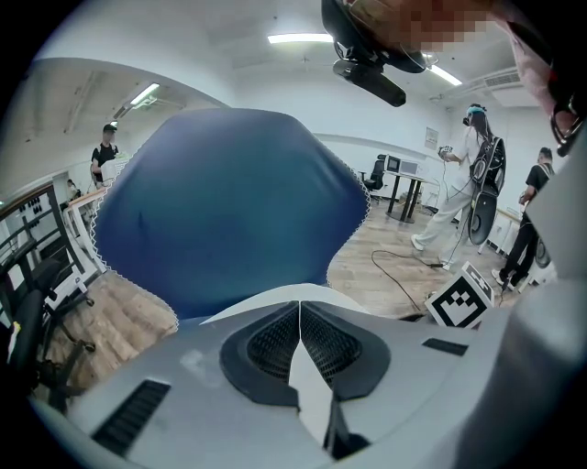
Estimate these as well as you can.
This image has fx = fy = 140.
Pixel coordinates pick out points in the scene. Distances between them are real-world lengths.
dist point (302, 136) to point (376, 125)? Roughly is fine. 3.6 metres.
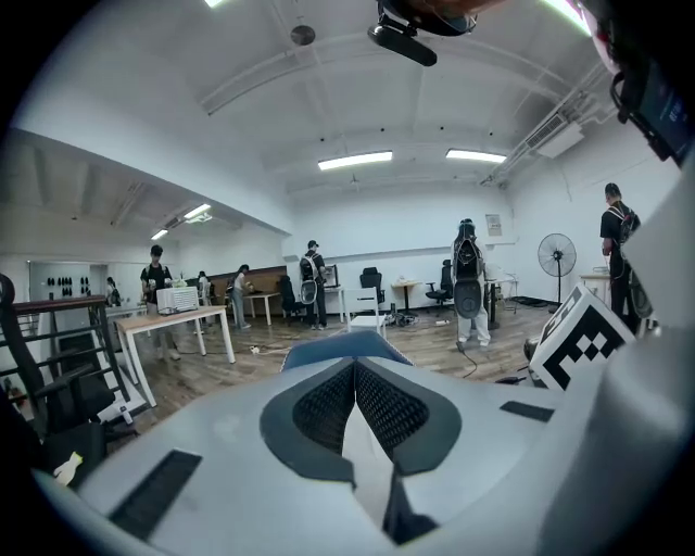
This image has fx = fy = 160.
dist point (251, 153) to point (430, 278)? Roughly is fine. 4.3 metres.
